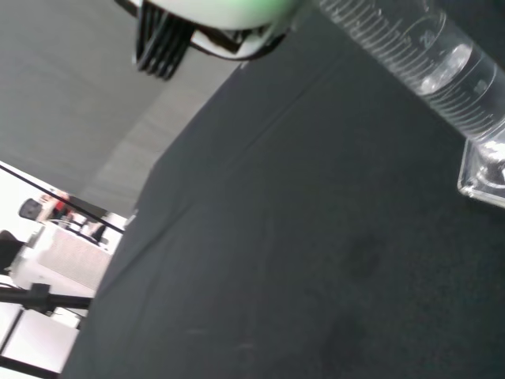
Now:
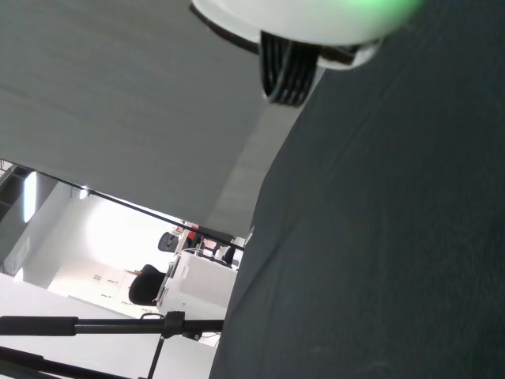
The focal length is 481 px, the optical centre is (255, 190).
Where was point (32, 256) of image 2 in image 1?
out of view
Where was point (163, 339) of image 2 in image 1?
[22, 309]
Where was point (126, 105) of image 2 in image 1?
[12, 56]
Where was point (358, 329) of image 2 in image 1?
[232, 317]
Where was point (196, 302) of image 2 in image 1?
[55, 277]
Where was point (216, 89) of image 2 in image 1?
[115, 61]
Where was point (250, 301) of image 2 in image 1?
[126, 282]
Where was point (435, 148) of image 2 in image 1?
[321, 172]
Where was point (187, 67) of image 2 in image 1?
[88, 31]
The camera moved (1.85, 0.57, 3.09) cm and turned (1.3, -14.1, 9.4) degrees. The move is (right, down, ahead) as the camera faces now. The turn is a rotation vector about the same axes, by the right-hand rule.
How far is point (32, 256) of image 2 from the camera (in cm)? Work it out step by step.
Same point in image 1: out of view, so can't triangulate
Depth ~ 620.4 cm
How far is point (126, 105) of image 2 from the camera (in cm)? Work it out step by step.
Same point in image 1: (12, 56)
Lens distortion: small
Corrected for the turn = (12, 56) rotated by (-1.3, 14.1, -9.4) degrees = (132, 107)
Disparity in x = 132 - 126 = 6 px, too small to triangulate
Depth ~ 193.3 cm
